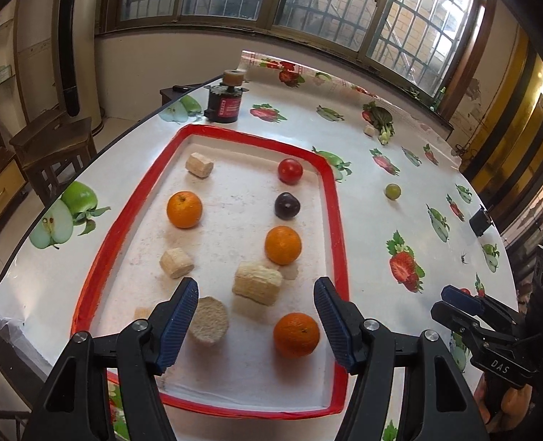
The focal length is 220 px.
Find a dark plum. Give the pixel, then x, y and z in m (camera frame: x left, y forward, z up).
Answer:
(287, 205), at (-0.017, 0.228, 0.015)

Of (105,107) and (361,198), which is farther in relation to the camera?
(105,107)

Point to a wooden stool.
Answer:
(55, 146)

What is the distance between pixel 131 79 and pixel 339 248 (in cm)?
190.9

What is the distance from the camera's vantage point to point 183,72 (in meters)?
1.189

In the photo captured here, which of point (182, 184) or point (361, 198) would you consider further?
point (361, 198)

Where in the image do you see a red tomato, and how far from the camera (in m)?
(290, 171), 0.264 m

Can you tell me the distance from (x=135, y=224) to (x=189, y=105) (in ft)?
0.836

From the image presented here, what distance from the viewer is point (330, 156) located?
0.361 m

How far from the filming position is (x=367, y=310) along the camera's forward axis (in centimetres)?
20.0

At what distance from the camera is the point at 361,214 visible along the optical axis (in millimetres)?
288

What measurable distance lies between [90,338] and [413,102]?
1.606 meters

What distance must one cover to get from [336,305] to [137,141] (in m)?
0.293

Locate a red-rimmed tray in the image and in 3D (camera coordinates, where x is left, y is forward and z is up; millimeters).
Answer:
(333, 218), at (-69, 239, 3)

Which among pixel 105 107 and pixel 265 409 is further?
pixel 105 107

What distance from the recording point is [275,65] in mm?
455

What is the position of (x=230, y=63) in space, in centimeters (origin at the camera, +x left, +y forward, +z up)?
(24.2, 112.5, 99.8)

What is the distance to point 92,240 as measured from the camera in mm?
161

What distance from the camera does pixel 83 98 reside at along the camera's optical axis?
1.034 m

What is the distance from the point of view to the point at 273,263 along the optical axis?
0.671ft

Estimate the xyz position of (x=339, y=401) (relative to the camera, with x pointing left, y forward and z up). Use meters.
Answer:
(-0.054, 0.119, -0.134)
